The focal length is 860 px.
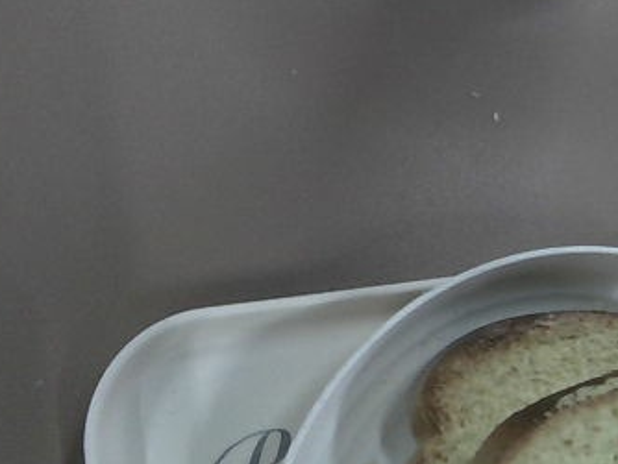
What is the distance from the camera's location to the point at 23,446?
23.3 centimetres

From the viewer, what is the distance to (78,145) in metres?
0.256

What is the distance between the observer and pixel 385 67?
28.3 centimetres

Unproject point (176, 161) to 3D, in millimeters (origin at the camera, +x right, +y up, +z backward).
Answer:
(-40, 21, -261)

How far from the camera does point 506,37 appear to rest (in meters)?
0.295

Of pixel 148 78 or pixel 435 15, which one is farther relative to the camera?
pixel 435 15

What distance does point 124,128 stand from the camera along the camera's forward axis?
0.852 ft

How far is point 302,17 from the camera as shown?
281mm

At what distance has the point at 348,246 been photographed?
265mm

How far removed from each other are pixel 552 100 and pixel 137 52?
0.139 meters

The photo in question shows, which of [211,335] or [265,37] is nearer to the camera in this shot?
[211,335]

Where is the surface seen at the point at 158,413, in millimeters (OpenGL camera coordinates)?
(-42, -51, -241)

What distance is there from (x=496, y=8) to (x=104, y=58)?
13.4 centimetres

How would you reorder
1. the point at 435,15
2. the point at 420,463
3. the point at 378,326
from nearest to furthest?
the point at 420,463
the point at 378,326
the point at 435,15

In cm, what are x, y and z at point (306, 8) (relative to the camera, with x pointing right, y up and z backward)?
(-0.1, 7.3, -28.2)

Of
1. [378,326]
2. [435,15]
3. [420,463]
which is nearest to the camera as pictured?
[420,463]

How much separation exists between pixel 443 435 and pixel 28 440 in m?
0.112

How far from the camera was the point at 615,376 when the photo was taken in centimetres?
21.6

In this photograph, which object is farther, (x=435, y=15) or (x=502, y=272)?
(x=435, y=15)

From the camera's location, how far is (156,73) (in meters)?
0.266

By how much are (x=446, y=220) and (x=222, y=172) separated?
0.073 meters

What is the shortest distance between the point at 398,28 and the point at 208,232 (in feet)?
0.313

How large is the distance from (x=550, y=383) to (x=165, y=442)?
10.9 cm
